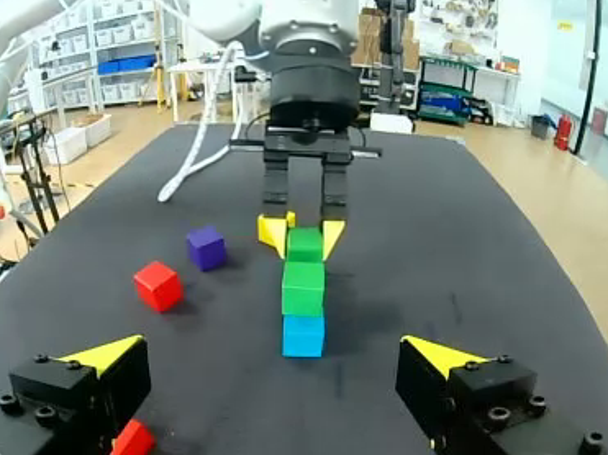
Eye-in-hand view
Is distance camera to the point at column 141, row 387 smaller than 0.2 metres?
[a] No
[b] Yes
b
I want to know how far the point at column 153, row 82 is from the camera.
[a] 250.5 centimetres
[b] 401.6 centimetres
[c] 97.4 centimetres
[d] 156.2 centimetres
b
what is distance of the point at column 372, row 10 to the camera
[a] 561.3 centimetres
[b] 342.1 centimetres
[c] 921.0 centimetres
b
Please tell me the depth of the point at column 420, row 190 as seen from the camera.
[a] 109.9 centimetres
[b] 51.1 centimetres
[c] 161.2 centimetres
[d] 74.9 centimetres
b
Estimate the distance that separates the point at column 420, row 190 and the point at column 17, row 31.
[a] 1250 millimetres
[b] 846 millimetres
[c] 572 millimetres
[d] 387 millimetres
b
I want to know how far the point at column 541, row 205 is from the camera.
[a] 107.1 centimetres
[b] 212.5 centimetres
b
